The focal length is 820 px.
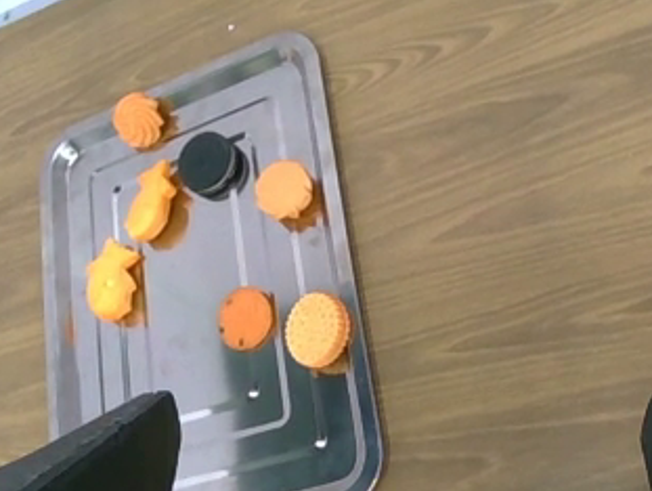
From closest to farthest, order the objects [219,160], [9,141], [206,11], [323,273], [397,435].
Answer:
[397,435] → [323,273] → [219,160] → [206,11] → [9,141]

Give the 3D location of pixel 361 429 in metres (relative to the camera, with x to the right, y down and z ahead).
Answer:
(0.022, 0.114, 0.503)

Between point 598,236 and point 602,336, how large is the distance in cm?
6.2

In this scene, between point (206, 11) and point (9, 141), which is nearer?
point (206, 11)

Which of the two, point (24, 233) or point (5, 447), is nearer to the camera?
point (5, 447)

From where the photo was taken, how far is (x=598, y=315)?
46.3cm

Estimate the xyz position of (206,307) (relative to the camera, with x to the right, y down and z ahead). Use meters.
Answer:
(-0.084, 0.045, 0.597)

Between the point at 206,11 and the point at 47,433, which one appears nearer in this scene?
the point at 47,433

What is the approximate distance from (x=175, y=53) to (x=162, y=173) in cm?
11.3

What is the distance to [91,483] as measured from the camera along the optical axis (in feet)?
0.37

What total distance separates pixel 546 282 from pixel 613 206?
0.06 m

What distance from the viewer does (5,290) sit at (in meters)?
0.70

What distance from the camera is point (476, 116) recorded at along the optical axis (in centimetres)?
54.5

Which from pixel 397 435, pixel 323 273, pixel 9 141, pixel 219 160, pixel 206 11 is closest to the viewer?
pixel 397 435

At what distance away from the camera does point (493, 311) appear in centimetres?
49.5

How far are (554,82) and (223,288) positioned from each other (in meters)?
0.27

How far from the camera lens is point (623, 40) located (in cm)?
51.2

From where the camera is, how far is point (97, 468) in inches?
4.53

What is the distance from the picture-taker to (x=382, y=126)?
57.7 centimetres

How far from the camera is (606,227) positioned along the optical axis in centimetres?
47.9

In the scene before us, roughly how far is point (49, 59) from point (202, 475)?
0.41 metres

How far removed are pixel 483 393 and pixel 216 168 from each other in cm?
25.9

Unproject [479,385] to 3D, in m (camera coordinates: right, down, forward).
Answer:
(0.092, 0.084, 0.484)
